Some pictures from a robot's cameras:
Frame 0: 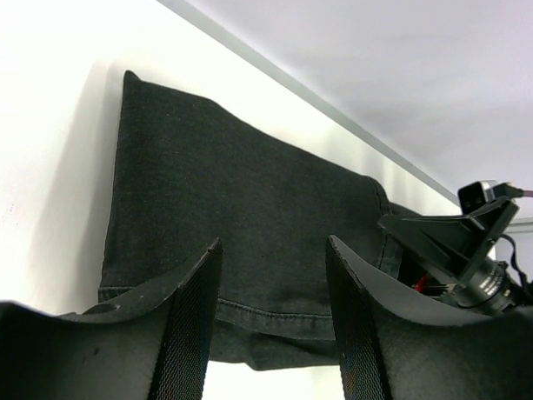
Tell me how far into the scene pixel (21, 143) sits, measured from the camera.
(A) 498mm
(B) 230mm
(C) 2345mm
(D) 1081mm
B
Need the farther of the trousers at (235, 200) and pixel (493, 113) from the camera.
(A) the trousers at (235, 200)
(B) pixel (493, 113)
B
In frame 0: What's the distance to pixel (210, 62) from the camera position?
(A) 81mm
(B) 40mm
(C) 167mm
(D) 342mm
D
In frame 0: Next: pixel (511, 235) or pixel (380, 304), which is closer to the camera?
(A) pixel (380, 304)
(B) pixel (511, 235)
A
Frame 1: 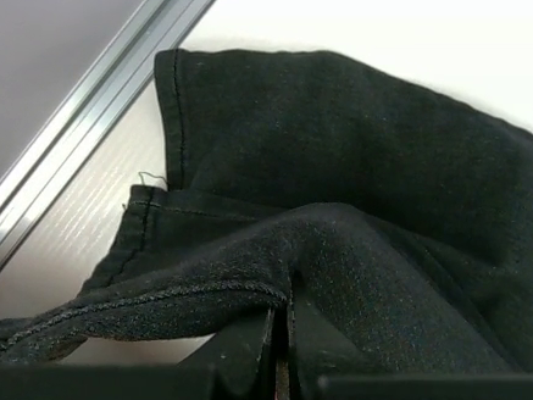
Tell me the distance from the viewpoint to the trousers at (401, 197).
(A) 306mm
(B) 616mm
A
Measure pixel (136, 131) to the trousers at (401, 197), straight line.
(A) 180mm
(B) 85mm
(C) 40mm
A
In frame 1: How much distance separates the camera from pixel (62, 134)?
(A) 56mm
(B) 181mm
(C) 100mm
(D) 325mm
D
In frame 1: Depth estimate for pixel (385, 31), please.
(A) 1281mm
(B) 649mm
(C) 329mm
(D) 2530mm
C
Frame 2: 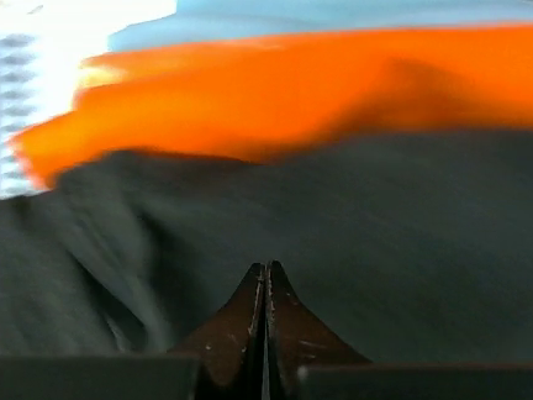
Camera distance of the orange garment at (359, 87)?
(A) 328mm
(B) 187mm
B
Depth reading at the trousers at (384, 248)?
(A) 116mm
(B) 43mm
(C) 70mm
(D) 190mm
D
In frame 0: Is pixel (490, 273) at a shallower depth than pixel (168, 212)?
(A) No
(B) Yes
A
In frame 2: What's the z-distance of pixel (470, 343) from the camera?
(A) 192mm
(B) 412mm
A
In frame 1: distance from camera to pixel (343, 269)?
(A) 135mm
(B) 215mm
B
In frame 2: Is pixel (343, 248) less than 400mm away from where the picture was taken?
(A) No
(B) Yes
B
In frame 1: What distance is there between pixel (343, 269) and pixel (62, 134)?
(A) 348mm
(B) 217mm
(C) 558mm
B
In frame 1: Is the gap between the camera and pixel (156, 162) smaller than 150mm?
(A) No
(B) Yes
A
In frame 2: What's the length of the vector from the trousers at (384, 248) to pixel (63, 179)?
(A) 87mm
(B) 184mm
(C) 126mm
C
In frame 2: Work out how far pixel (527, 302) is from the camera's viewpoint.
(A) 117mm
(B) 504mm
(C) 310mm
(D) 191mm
D
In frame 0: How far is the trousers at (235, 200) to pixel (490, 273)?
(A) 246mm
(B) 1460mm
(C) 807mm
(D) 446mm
A
